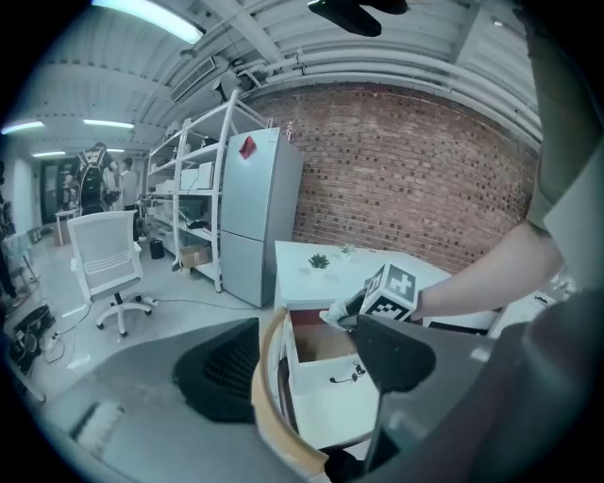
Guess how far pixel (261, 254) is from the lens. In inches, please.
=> 39.9in
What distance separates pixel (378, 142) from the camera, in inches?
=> 40.2in
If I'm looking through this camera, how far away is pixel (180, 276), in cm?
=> 129.4cm
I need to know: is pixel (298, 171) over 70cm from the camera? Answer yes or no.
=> yes
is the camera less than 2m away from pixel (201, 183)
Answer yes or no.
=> yes
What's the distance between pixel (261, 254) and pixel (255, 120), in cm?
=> 132.7cm
